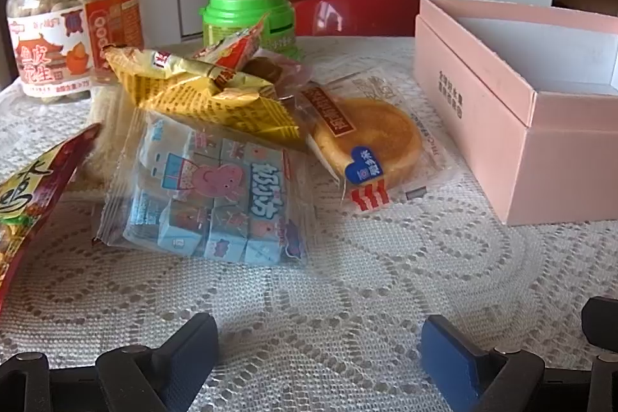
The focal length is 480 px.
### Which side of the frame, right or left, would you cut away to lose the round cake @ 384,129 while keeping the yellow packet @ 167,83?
right

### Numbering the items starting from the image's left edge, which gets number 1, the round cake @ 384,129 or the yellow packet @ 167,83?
the yellow packet

